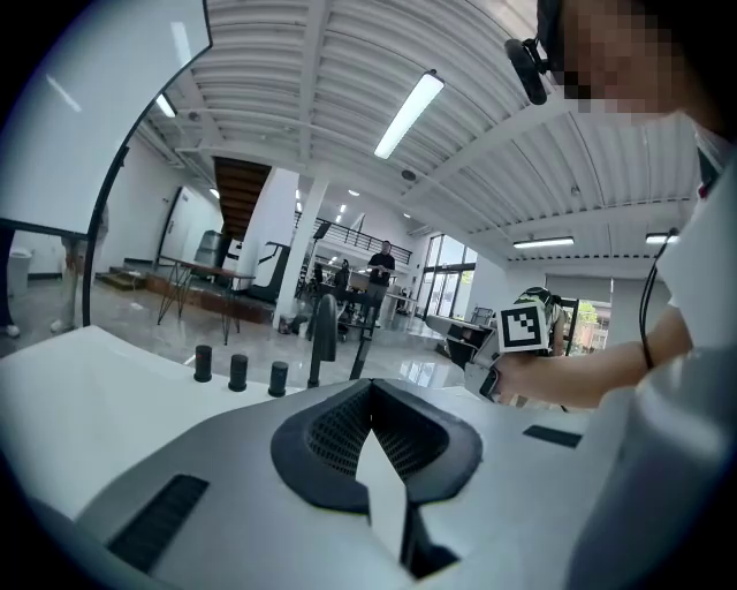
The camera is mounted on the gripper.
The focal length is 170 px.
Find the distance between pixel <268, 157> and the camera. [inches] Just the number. 87.7
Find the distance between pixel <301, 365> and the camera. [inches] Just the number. 67.3
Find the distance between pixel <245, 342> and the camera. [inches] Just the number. 69.0
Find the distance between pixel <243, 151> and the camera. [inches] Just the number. 81.4
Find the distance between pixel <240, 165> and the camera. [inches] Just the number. 97.3
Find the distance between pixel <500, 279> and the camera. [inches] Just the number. 179.4
